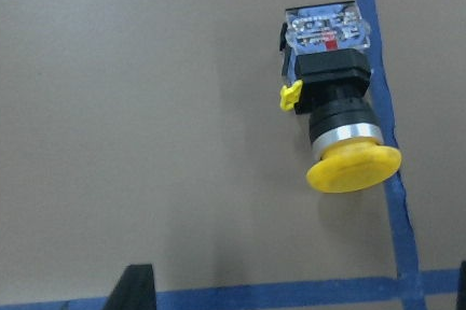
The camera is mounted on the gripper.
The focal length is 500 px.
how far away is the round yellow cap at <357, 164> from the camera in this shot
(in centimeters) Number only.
18.7
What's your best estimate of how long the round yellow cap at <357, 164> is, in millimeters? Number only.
36
